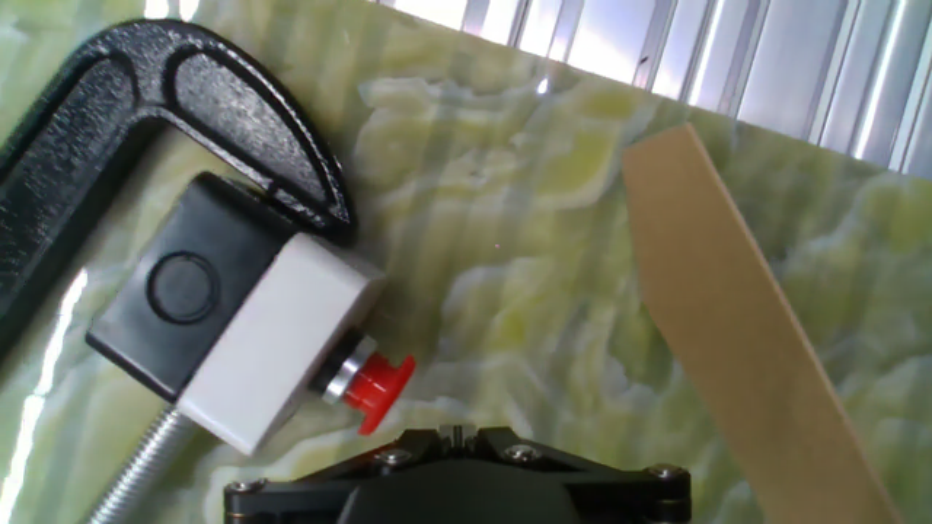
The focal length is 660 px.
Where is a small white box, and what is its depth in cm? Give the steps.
Pixel: (275, 360)
Edge pixels: (213, 433), (341, 255)
Apparent size = sqrt((341 - 213)**2 + (433 - 255)**2) = 219 px
Actual size ~ 7.4 cm
Distance = focal length * actual size / apparent size = 660 * 7.4 / 219 = 22.3 cm
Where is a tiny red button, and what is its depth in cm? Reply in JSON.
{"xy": [382, 392], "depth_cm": 24.5}
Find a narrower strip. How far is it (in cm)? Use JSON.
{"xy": [743, 335], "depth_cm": 23.0}
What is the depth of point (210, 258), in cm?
22.1
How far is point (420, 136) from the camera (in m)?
0.293
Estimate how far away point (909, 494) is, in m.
0.301
